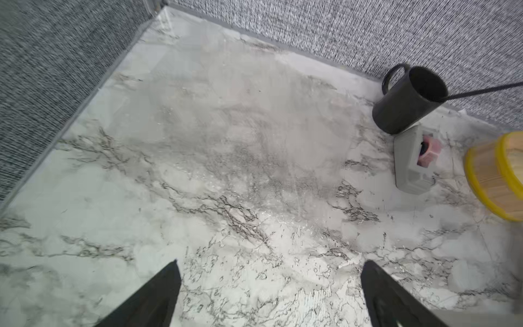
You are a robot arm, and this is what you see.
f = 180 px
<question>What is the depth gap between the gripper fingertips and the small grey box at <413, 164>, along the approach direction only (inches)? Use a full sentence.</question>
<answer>In the pointing direction, the distance still to close between the jaws and the small grey box at <413, 164> is 9.3 inches.</answer>
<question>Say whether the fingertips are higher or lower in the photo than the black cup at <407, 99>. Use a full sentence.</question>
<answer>In the photo, the fingertips appear lower than the black cup at <407, 99>.</answer>
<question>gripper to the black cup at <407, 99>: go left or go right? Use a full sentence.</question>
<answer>With the gripper as reference, the black cup at <407, 99> sits to the right.</answer>
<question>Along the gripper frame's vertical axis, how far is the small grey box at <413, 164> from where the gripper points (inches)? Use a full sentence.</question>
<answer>The gripper's vertical error to the small grey box at <413, 164>, expressed in its own frame, is 2.4 inches down.</answer>
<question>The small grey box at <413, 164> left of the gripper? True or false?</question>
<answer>False.</answer>
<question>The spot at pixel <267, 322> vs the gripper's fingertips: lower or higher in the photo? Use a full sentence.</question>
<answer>The spot at pixel <267, 322> is lower in the photo.</answer>
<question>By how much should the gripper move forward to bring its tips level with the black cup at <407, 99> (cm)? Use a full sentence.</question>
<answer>Measured along the approach axis, the fingertips are short of the black cup at <407, 99> by 27.7 centimetres.</answer>
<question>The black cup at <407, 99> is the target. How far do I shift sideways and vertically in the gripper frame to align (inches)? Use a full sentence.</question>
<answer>The sideways and vertical offset from the gripper's axis to the black cup at <407, 99> is 9.9 inches right and 1.6 inches up.</answer>
